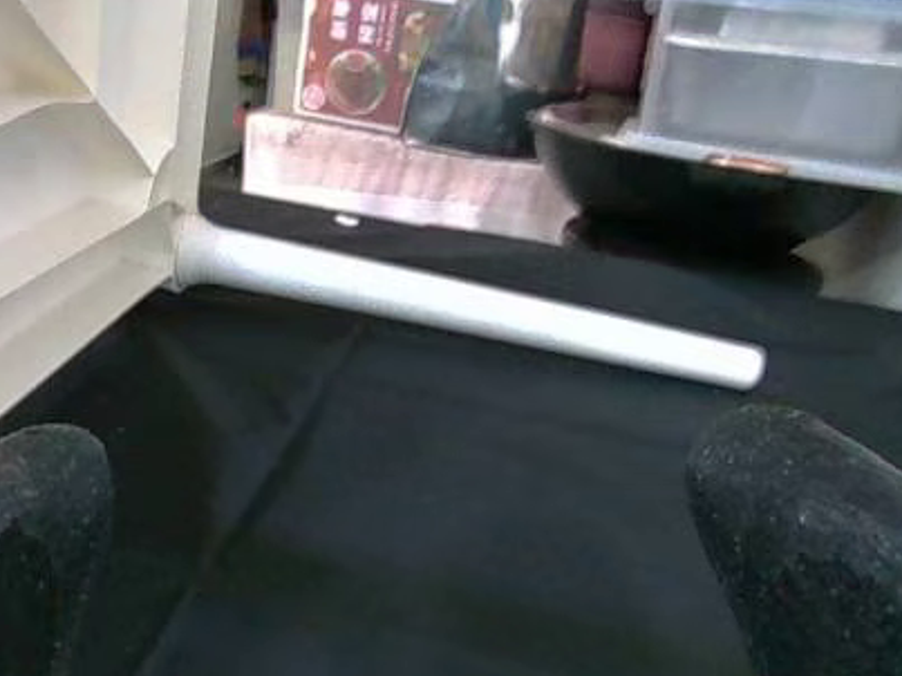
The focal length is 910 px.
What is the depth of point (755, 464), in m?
0.09
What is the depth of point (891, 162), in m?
0.74
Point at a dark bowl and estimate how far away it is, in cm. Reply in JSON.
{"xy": [607, 182], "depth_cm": 85.0}
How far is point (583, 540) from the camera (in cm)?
36.6
